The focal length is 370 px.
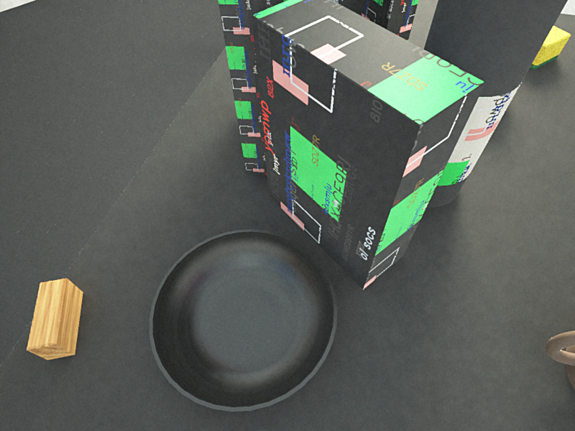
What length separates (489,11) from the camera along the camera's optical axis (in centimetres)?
26.1

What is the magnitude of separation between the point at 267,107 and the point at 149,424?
29.0cm

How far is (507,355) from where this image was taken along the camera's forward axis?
341 mm

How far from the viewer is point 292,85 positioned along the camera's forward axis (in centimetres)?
28.2

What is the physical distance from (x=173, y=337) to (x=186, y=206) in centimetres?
16.3

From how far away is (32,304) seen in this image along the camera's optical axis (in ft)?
4.291

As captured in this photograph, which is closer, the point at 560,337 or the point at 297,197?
the point at 560,337

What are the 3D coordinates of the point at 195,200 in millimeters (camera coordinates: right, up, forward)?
(-111, 19, 452)

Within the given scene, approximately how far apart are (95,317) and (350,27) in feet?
1.136

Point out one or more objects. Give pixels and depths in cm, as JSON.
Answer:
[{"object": "bowl", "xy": [243, 320], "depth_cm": 36.1}, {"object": "box", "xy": [354, 128], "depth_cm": 25.1}, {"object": "block", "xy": [55, 320], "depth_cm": 33.2}]

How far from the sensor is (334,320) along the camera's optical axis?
0.324 m

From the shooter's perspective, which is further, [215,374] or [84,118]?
[84,118]

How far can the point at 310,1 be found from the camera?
28.6cm

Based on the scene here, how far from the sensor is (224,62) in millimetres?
616

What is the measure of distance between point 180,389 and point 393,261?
0.762ft

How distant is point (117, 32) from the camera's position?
2.330 m

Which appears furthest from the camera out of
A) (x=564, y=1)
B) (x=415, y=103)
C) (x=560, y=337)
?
(x=560, y=337)

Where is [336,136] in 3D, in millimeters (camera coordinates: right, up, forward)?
(36, 58, 272)
